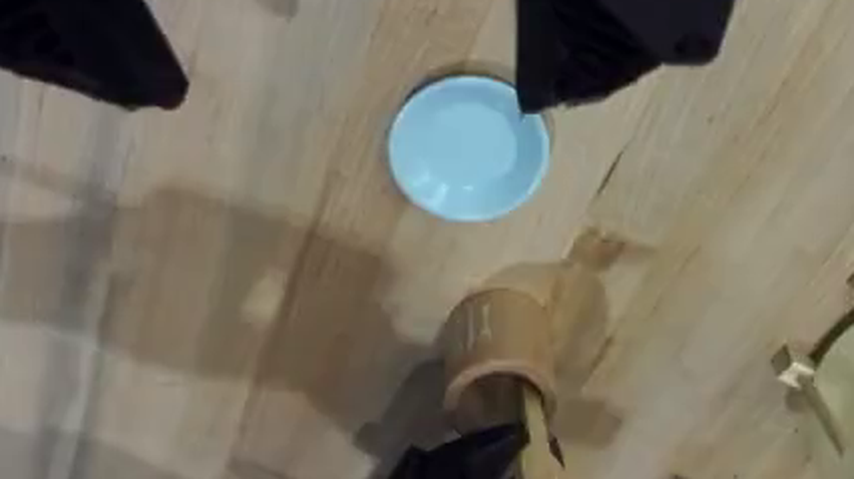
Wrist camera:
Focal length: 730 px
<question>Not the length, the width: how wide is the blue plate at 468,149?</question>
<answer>3.1 inches</answer>
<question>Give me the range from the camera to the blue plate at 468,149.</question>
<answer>14.4 inches</answer>
